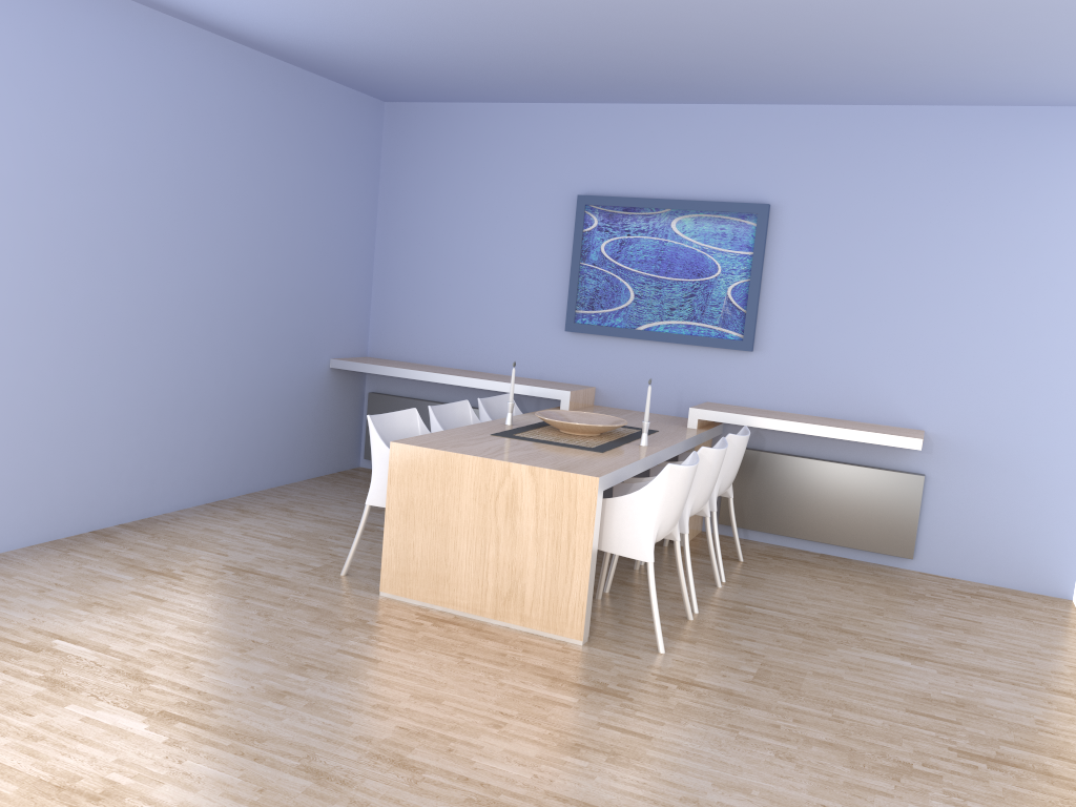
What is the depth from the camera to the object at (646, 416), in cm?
471.5
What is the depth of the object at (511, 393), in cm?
501.0
